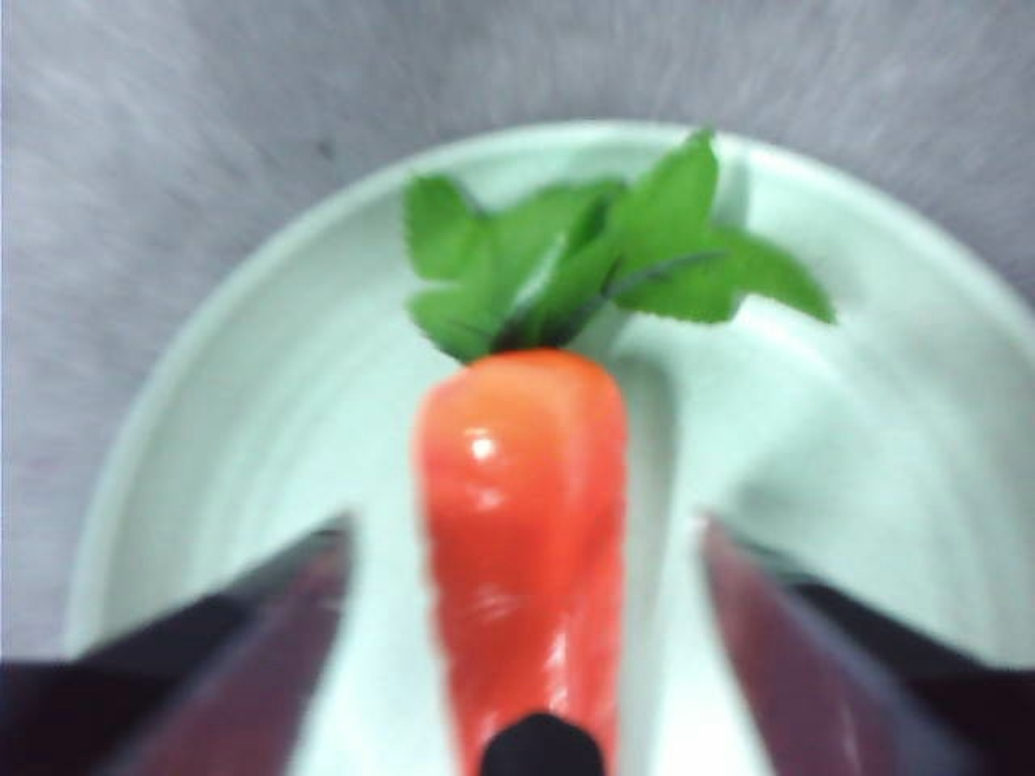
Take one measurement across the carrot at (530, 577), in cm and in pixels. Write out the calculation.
Real span ≈ 6.0 cm
Edge pixels: (512, 352), (541, 710)
Apparent span = √((541 - 512)² + (710 - 352)²) = 359 px
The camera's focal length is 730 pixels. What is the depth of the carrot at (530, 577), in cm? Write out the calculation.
Depth = focal length · real span / apparent span = 730 · 6.0 / 359 = 12.2 cm
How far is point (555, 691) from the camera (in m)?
0.12
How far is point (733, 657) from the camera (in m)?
0.11
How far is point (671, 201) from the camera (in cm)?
14.1
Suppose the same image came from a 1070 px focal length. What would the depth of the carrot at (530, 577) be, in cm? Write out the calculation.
Depth = focal length · real span / apparent span = 1070 · 6.0 / 359 = 17.9 cm
